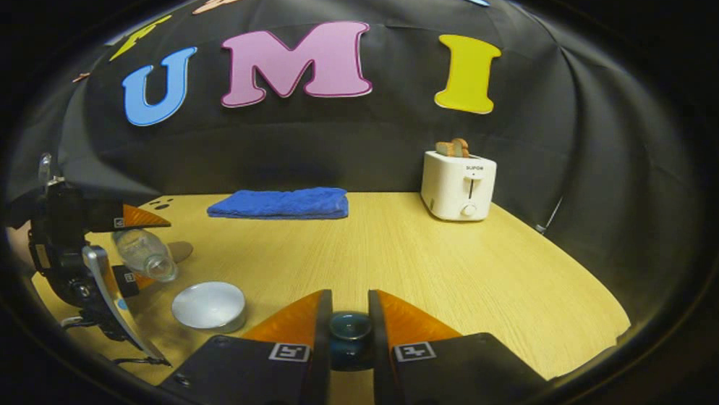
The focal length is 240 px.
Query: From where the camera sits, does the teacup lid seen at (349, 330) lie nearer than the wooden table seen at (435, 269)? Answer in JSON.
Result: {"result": true}
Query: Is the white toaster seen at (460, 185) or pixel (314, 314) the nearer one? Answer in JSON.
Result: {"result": "pixel (314, 314)"}
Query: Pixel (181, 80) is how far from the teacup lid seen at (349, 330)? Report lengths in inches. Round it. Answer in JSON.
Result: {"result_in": 34}
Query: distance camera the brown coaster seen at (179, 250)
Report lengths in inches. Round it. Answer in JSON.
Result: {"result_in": 15}
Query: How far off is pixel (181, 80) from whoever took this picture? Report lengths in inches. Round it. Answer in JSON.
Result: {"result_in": 19}
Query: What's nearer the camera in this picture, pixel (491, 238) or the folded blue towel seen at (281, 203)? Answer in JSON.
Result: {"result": "pixel (491, 238)"}
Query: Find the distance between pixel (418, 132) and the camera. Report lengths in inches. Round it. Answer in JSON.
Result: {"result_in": 24}
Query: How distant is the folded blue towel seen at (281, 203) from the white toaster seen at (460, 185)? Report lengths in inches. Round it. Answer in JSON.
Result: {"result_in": 17}
